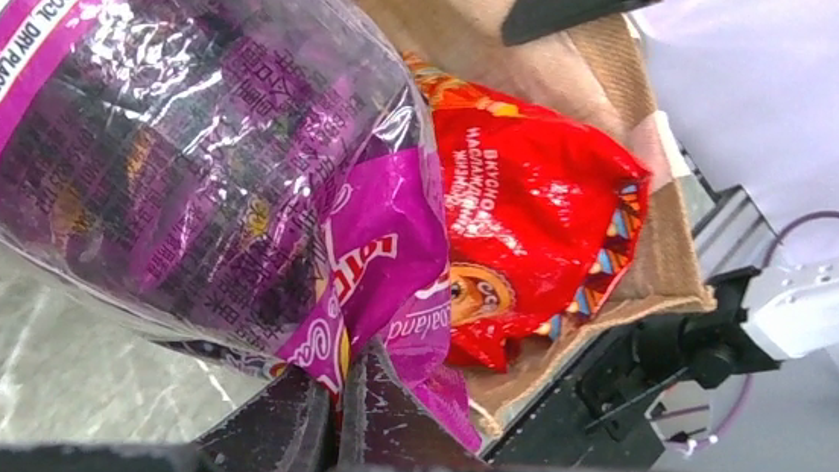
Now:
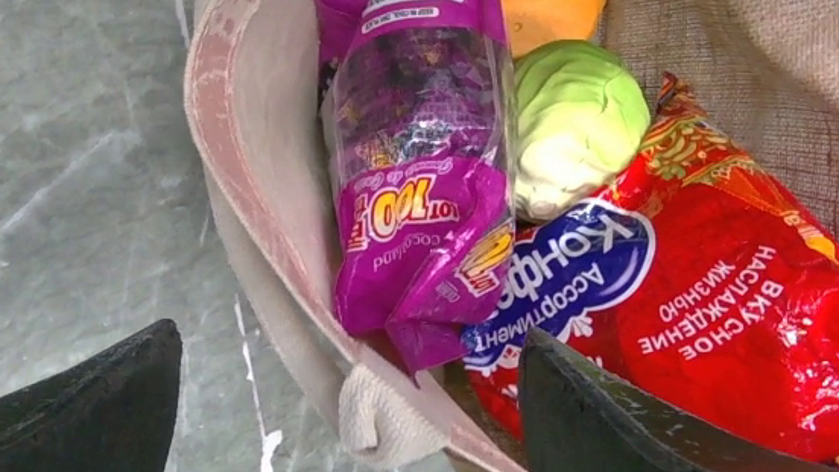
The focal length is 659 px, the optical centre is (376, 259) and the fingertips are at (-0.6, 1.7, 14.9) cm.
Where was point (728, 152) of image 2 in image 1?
[439, 82]
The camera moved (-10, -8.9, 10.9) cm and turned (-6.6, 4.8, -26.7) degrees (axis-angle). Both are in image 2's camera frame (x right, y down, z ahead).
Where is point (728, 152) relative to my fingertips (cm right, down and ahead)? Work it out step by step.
Same point in image 1: (439, 82)
Lens distortion: small
Without the rotation = (439, 82) rotated by (6.6, -4.8, 26.7) degrees = (479, 39)
Disparity in x = 479 - 728 = -249 px
Pixels from centre = 479 - 376 = 103 px
Depth = (focal length × move right - pixels from centre × move ahead) / disparity = (659 × (-10) - 103 × 10.9) / (-249) = (-6590 - 1122.7) / (-249) = -7712.7 / (-249) = 31.0 cm
Right of the camera ≈ 16.7 cm
Down from the camera ≈ -5.1 cm
From the fingertips = (right, down, depth) - fingertips = (16.7, -5.1, 31.0) - (-0.6, 1.7, 14.9) = (17.3, -6.8, 16.1) cm
Is that point where the fingertips would close? no
